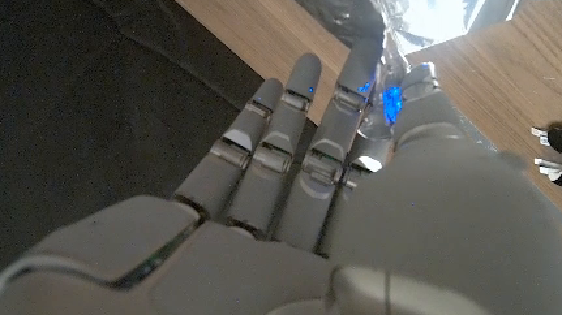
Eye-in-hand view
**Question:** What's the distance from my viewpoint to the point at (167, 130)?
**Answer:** Its depth is about 524 millimetres.

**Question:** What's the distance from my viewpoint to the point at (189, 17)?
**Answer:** Its depth is about 569 millimetres.

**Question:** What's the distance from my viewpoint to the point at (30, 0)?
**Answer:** Its depth is about 532 millimetres.

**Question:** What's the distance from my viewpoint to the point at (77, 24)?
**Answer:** Its depth is about 539 millimetres.

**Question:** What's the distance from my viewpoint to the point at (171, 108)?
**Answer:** Its depth is about 532 millimetres.

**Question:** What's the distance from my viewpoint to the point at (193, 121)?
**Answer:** Its depth is about 533 millimetres.

